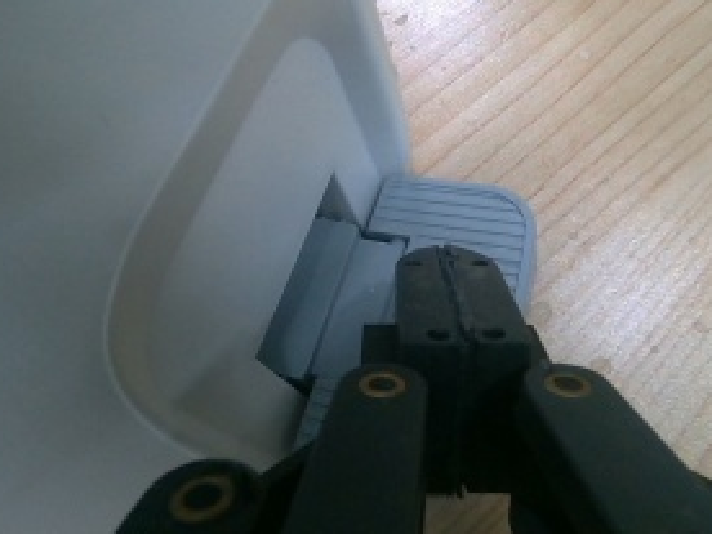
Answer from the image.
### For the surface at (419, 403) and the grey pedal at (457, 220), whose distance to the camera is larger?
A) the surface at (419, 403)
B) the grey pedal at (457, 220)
B)

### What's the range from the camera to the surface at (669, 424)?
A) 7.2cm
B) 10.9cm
B)

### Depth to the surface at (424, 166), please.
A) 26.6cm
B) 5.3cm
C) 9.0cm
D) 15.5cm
D)

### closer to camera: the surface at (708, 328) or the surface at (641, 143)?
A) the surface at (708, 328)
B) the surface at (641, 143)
A)

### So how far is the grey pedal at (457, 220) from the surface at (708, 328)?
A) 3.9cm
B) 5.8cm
B)

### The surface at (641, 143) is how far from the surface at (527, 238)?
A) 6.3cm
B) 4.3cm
B)

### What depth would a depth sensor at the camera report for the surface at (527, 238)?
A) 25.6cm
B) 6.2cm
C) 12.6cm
C)

